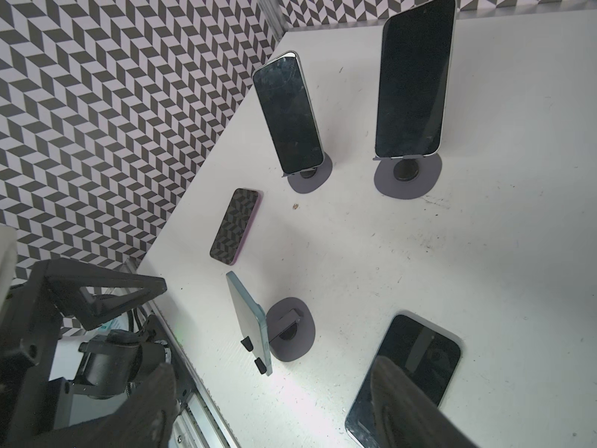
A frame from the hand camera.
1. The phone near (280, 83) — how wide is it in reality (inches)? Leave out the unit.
2.7
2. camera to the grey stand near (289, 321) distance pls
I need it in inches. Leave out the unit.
14.1
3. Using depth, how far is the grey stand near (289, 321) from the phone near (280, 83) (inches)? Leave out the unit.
12.4
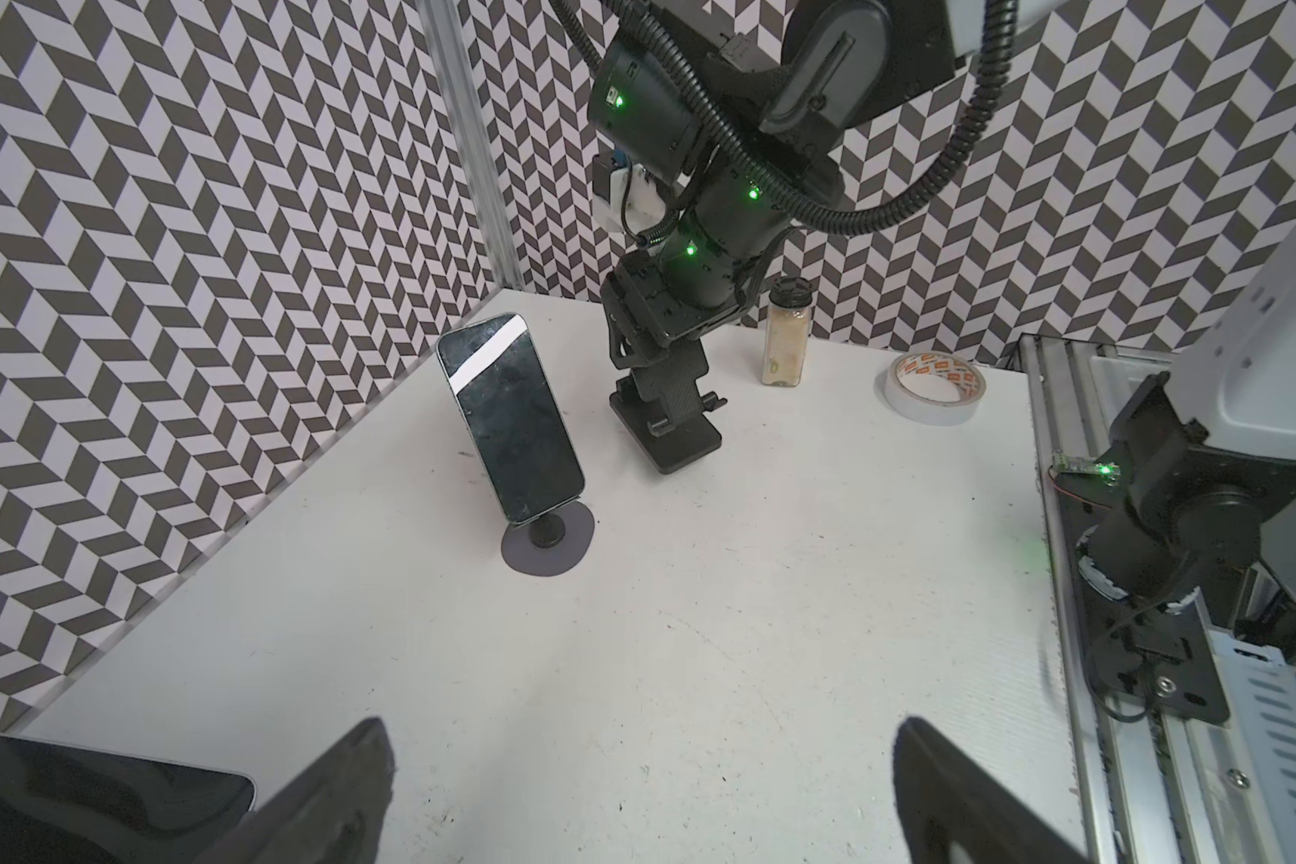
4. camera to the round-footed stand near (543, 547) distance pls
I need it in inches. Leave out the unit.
17.8
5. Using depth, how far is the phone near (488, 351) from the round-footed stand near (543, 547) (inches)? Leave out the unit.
6.6
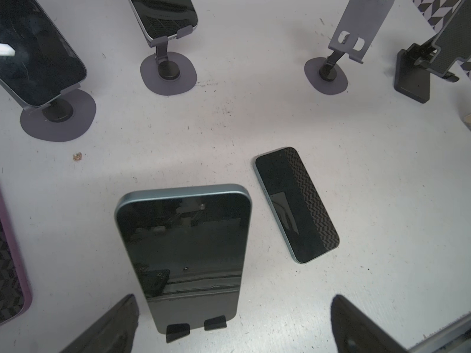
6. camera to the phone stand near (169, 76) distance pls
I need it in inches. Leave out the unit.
12.0
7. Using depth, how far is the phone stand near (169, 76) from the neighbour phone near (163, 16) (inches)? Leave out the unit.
2.9
